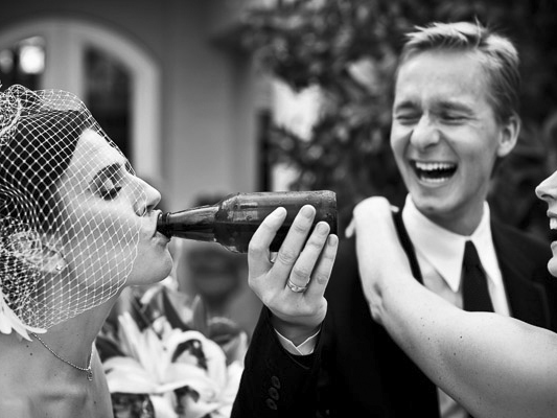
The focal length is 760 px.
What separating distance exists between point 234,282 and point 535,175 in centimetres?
283

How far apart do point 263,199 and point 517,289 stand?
1055 millimetres

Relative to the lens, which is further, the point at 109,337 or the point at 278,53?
the point at 278,53

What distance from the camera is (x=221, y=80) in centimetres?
871

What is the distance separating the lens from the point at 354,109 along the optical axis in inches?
167

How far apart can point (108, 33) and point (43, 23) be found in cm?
69

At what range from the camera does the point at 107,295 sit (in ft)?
6.43

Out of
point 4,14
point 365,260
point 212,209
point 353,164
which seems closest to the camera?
point 212,209

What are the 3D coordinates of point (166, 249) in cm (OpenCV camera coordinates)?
(-29, 11, 199)

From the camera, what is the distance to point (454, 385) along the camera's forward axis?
185cm

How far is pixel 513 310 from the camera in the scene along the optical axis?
7.77ft

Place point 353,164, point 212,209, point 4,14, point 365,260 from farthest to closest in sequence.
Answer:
point 4,14 → point 353,164 → point 365,260 → point 212,209

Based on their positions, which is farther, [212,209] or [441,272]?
[441,272]

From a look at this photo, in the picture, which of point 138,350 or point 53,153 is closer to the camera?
point 53,153

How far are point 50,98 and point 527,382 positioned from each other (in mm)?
1370

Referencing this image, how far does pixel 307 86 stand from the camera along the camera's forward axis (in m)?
4.67

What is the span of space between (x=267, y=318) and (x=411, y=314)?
379mm

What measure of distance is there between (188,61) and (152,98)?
1.96ft

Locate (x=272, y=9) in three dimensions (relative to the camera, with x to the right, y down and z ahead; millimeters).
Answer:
(-40, -1267, 4840)

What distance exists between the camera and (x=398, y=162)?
99.2 inches

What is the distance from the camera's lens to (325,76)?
15.0 feet

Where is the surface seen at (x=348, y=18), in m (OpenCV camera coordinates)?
(0.41, -1.12, 4.47)

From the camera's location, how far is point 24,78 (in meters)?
8.32
